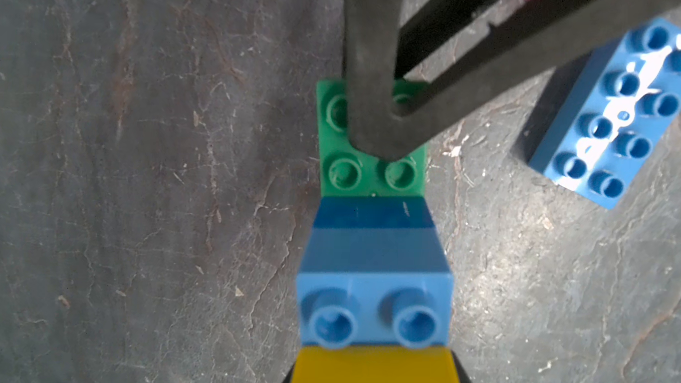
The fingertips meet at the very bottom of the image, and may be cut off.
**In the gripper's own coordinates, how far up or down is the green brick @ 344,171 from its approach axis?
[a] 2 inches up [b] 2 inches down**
a

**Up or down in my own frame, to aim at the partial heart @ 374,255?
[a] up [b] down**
a

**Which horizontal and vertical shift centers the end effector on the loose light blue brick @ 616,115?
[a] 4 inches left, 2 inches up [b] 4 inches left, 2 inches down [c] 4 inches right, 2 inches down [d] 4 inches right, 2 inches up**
d

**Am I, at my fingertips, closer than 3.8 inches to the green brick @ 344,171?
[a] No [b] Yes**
b

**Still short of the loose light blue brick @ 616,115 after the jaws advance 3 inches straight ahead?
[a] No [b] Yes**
a

